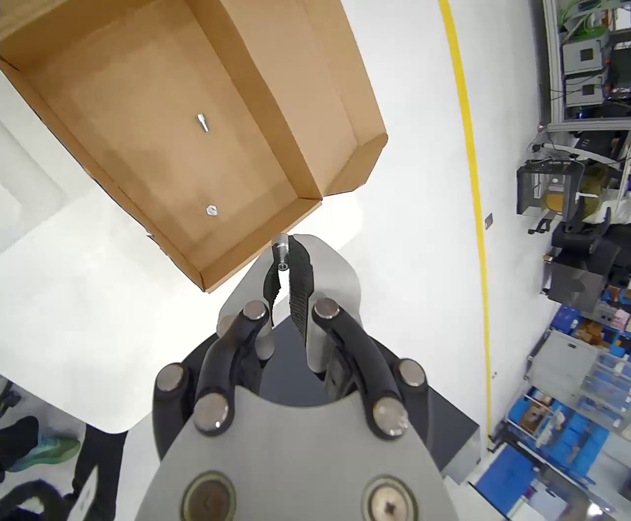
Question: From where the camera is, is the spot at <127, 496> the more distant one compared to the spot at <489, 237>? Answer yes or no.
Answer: No

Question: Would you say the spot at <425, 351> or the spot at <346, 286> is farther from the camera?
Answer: spot at <425, 351>

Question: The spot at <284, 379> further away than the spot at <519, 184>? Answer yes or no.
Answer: No

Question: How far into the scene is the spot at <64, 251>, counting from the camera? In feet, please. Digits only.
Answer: 0.9

